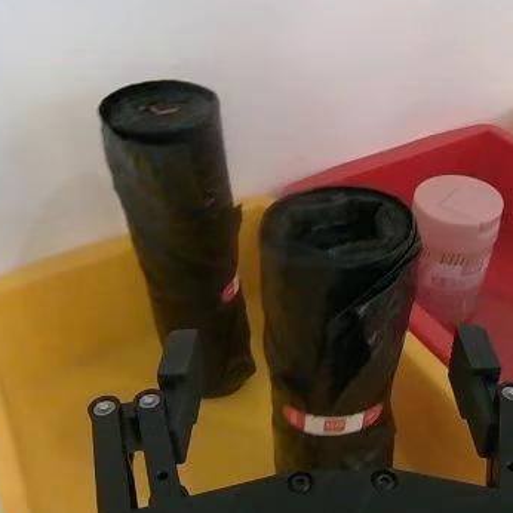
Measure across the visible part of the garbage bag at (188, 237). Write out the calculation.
True size ≈ 4.6 cm
Edges: (135, 248), (239, 227)
Size in pixels = √((239 − 135)² + (248 − 227)²) = 106 px
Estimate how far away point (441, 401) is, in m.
0.25
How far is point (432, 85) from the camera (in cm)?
39.0
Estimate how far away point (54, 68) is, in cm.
24.9
